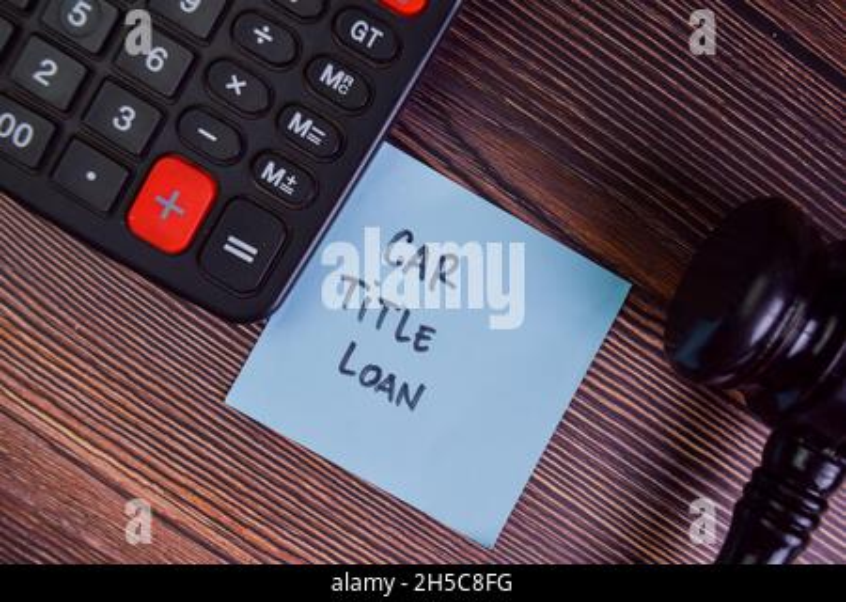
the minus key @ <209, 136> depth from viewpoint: 35.9 cm.
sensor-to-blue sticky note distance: 39.9 cm.
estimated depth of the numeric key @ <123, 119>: 35.7 cm.
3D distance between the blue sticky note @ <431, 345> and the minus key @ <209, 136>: 8.2 cm.
